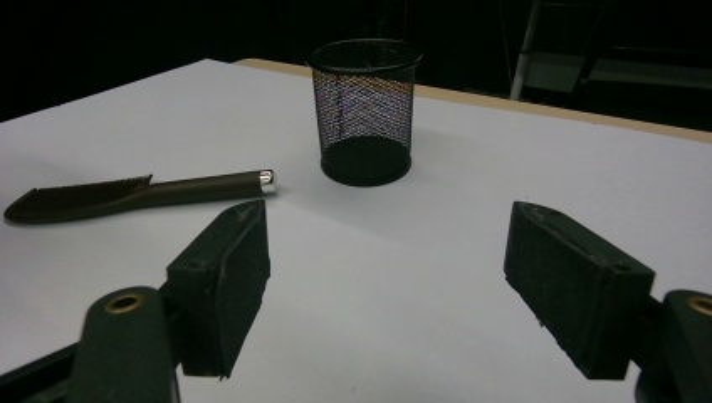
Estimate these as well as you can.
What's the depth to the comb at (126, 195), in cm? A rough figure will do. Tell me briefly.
Along the camera's viewing axis, the comb at (126, 195) is 28 cm out.
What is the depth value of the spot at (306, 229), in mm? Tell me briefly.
Seen from the camera, the spot at (306, 229) lies at a depth of 265 mm.
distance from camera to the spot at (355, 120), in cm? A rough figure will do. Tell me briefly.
Seen from the camera, the spot at (355, 120) lies at a depth of 27 cm.
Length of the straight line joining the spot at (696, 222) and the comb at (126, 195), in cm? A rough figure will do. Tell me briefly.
The spot at (696, 222) and the comb at (126, 195) sit about 42 cm from each other.
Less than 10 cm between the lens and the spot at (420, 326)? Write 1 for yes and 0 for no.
0
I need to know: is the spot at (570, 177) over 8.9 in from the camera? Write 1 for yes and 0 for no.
1
